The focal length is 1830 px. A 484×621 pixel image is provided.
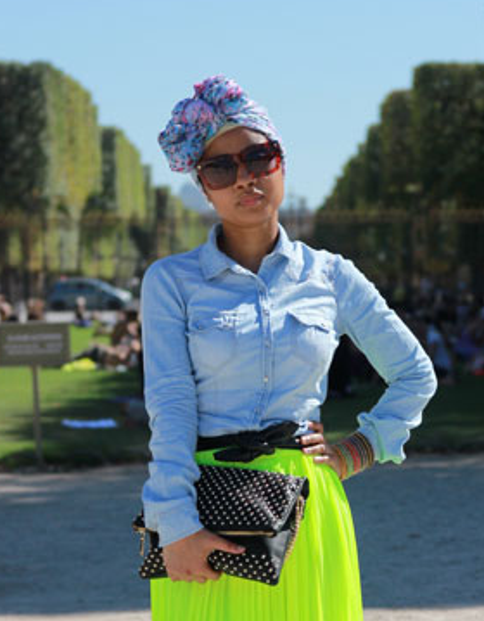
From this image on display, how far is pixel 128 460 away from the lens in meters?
14.8

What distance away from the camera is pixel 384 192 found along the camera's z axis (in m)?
75.8

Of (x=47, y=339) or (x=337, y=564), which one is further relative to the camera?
(x=47, y=339)

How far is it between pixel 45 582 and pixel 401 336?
17.7 feet

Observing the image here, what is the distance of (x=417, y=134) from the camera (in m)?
64.5

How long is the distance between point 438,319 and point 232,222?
31018 millimetres

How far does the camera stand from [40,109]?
6699 centimetres

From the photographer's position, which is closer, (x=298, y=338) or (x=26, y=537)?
(x=298, y=338)

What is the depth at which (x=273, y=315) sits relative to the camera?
143 inches

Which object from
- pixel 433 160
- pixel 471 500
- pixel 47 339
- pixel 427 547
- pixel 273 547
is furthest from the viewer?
pixel 433 160

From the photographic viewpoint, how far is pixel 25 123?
219ft

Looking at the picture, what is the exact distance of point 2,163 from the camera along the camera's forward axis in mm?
66804

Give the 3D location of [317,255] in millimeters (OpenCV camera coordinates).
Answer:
(156, -114, 3819)

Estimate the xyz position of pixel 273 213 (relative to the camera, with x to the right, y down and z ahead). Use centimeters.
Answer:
(7, -20, 375)

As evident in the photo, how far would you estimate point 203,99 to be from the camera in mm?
3690

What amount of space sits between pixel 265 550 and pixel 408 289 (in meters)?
52.9

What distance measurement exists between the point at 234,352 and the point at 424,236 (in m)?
61.1

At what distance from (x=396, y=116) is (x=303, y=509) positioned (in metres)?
73.4

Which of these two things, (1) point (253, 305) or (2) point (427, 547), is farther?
(2) point (427, 547)

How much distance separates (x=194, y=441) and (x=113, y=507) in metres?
8.33

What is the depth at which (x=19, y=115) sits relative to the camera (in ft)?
219

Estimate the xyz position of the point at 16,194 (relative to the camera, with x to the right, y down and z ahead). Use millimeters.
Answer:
(-8217, -4208, 67177)

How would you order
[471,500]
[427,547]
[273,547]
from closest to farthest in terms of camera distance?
[273,547] → [427,547] → [471,500]
